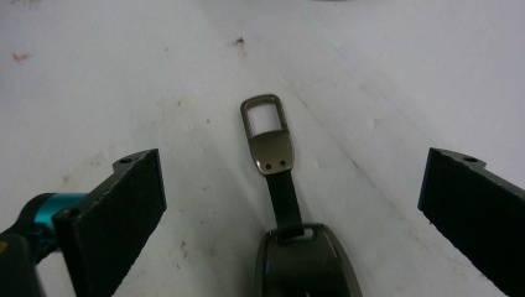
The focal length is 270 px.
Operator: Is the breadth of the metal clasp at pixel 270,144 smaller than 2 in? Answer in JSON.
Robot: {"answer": true}
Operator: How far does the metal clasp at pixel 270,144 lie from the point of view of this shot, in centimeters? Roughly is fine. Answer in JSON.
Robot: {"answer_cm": 12}
